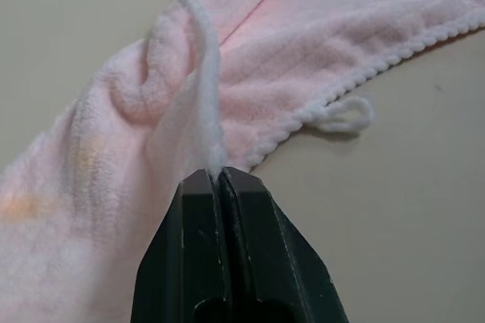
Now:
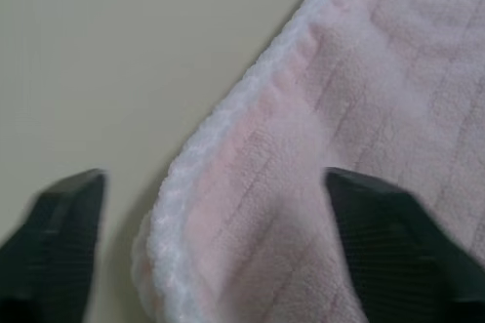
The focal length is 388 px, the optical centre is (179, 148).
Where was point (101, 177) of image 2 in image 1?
on the gripper
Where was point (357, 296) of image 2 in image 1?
on the gripper
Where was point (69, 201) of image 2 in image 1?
on the gripper
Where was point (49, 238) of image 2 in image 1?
on the gripper
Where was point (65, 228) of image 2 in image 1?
on the gripper
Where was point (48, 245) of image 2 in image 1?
on the gripper
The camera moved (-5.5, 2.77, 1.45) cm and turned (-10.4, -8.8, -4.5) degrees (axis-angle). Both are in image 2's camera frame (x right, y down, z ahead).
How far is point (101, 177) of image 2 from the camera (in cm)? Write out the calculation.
Same point in image 1: it moves with the camera, so can't triangulate
Depth by eye ≈ 10.0 cm
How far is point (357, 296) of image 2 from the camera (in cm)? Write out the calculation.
Same point in image 1: it moves with the camera, so can't triangulate
Depth by eye ≈ 8.5 cm
